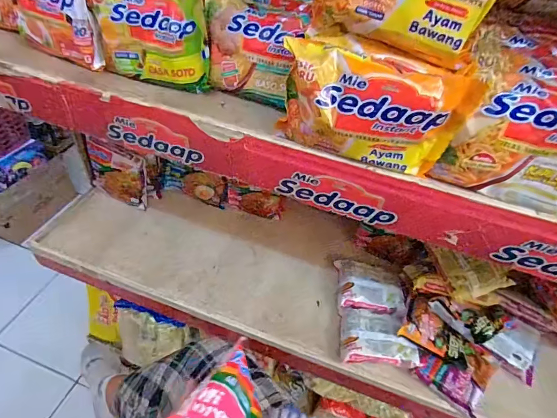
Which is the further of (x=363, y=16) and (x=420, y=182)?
(x=420, y=182)

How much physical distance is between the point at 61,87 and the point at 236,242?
1.534ft

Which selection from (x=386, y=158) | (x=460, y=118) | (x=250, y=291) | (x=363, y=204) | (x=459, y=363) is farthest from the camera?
(x=250, y=291)

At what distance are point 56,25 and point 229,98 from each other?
0.213m

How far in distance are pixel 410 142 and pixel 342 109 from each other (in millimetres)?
63

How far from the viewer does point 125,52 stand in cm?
41.3

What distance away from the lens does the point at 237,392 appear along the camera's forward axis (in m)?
0.288

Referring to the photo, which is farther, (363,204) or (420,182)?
(363,204)

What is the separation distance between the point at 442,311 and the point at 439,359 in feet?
0.252

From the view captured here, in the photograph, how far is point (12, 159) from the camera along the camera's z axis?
4.031ft

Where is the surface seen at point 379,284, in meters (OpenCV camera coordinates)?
(0.192, 0.143, 0.705)

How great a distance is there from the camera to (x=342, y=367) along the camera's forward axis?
61.2 centimetres

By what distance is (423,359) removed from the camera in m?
0.607

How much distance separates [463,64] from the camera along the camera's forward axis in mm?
300

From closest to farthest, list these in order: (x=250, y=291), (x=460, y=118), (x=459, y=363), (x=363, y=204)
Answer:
(x=460, y=118)
(x=363, y=204)
(x=459, y=363)
(x=250, y=291)

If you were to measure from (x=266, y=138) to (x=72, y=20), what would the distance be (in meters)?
0.259

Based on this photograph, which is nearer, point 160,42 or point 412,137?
point 412,137

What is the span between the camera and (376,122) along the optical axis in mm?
298

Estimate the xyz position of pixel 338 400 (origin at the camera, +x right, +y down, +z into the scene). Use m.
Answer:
(0.129, 0.413, 0.799)

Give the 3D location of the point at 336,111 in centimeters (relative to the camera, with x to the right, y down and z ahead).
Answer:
(4.8, -8.0, 30.4)

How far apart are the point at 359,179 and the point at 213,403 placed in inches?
8.90

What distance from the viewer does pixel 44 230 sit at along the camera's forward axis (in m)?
0.763

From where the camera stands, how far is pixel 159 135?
40.3 cm
